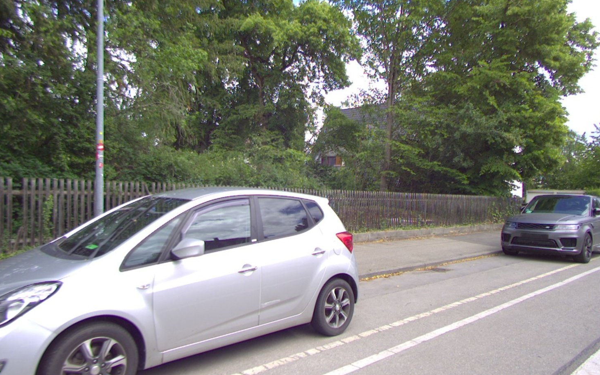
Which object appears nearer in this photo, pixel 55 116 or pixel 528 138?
pixel 55 116

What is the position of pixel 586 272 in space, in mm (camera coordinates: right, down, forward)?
(5980, 1725, 8810)

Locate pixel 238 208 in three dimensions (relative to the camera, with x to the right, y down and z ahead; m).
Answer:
(-0.61, 0.20, 4.01)

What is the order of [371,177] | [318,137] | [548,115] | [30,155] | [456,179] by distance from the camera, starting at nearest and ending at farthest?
[30,155] → [548,115] → [456,179] → [371,177] → [318,137]

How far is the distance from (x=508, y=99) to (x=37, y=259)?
18.8m

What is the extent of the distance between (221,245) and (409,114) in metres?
16.6

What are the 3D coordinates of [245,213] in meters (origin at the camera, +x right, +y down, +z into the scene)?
(-0.55, 0.25, 4.02)

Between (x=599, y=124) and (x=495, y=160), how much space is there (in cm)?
3972

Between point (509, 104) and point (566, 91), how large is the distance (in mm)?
5332

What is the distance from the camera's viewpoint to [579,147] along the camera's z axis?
4767cm

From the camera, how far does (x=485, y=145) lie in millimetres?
21474

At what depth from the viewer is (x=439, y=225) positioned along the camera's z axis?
48.2 feet

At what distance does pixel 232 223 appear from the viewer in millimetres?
4235

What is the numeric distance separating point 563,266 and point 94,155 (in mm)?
10113

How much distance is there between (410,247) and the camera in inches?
441

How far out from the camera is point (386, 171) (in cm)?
2021

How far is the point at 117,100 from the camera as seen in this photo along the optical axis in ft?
28.5

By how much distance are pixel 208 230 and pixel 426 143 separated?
17041 mm

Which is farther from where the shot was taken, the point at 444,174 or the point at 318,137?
the point at 318,137

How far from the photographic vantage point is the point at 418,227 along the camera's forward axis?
45.1 feet

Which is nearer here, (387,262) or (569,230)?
(387,262)

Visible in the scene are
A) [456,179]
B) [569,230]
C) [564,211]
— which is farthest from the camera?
[456,179]

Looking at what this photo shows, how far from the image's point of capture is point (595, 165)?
47.1 metres
